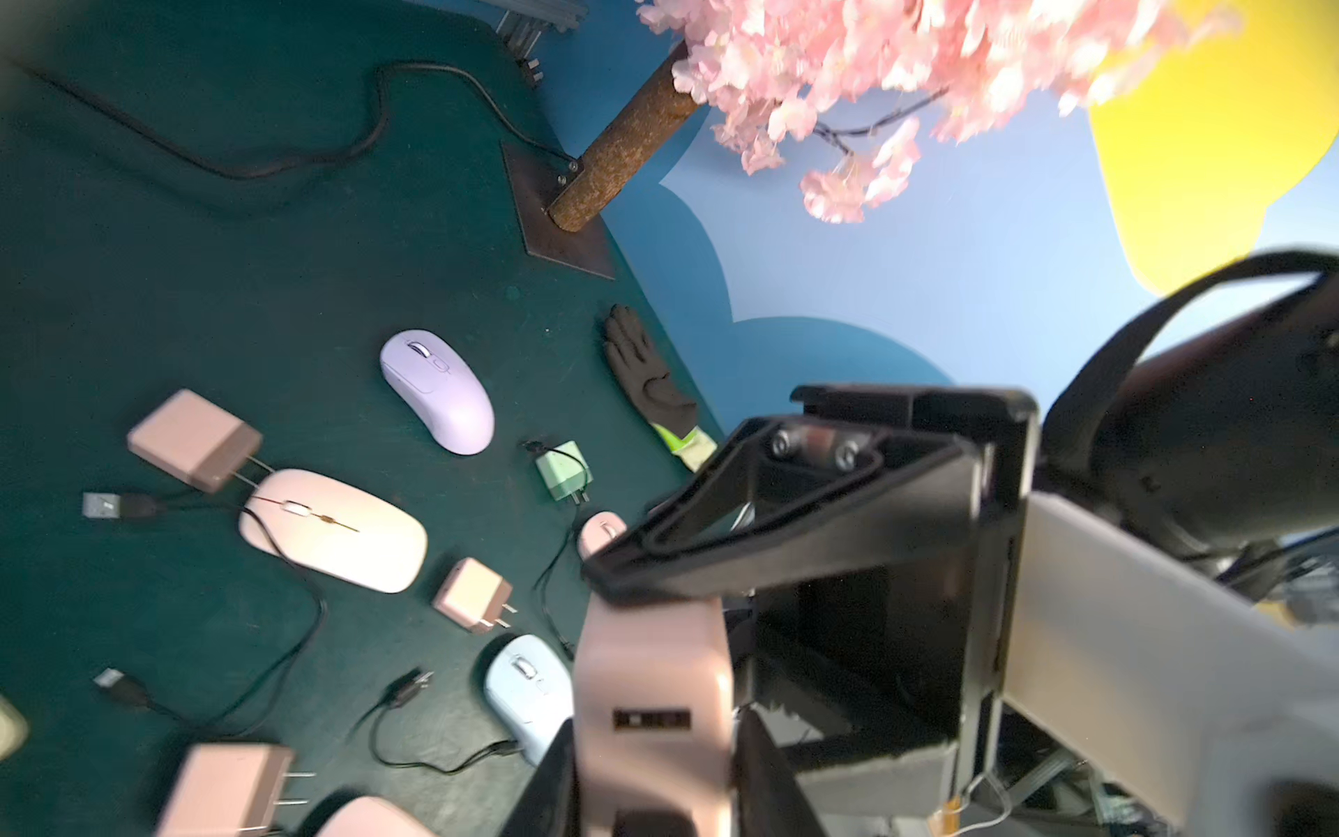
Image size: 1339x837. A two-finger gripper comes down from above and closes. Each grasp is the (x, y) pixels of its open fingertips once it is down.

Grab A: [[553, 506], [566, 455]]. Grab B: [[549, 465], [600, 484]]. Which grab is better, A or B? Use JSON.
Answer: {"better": "A", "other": "finger_hits_object"}

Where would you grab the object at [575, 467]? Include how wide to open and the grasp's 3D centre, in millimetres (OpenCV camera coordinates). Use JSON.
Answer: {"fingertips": [[530, 448], [591, 489]], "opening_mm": 80, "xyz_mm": [-101, 16, 484]}

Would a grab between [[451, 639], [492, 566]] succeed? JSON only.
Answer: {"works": true}

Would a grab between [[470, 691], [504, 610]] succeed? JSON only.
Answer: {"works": false, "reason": "blocked"}

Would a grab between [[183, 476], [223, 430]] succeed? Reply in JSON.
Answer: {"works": false, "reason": "too_narrow"}

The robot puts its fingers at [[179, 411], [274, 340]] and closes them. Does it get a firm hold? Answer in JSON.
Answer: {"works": false, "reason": "finger_hits_object"}

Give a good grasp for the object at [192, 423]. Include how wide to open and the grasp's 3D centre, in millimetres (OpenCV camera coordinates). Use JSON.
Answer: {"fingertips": [[133, 410], [256, 483]], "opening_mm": 69, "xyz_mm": [-285, -4, 288]}

